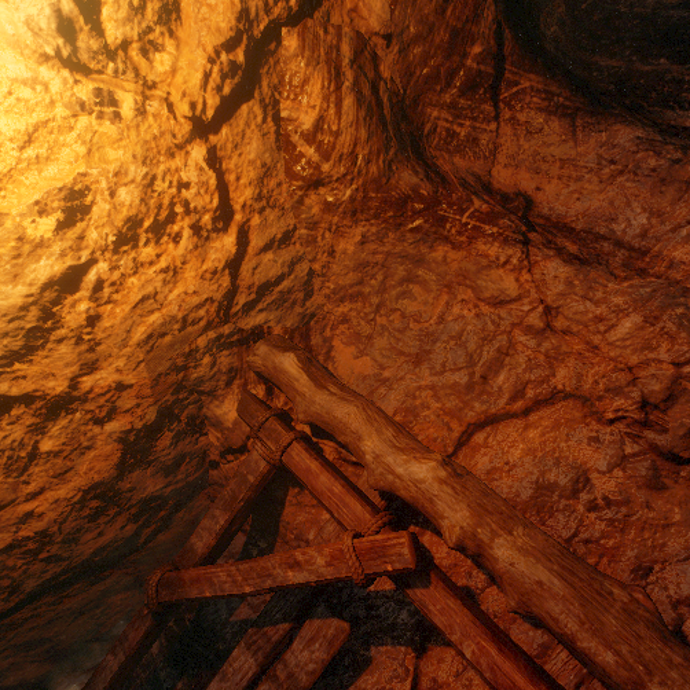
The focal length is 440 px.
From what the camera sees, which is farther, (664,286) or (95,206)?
(664,286)

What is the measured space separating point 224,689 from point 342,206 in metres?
3.25

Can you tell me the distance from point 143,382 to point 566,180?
3.21m

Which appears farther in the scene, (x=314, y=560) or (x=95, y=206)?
(x=314, y=560)

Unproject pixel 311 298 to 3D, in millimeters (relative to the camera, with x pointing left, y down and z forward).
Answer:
(277, -359, 3488)

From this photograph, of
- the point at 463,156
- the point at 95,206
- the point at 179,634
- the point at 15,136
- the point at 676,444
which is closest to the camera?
the point at 15,136

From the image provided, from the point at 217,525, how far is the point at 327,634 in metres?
0.99

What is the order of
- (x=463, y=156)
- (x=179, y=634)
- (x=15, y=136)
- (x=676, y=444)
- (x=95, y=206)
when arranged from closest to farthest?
(x=15, y=136) → (x=95, y=206) → (x=676, y=444) → (x=463, y=156) → (x=179, y=634)

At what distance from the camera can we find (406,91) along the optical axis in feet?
10.2

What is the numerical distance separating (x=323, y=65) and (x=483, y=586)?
3.26 m

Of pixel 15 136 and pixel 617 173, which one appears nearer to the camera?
pixel 15 136

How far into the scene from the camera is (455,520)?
2.17m

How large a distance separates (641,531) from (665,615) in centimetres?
41

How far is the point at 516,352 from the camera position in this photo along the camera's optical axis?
9.95 feet

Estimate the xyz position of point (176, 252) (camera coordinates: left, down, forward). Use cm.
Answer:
(99, -54, 252)

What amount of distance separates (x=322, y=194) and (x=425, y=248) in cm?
84

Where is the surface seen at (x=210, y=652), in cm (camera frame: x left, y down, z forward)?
(110, 252, 346)

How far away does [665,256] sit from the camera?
2814mm

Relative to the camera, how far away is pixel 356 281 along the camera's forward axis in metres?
3.47

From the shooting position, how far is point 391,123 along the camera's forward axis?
9.99 feet

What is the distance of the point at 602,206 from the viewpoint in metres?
3.09

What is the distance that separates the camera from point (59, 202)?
196 cm

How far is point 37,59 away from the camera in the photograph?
1.78 metres
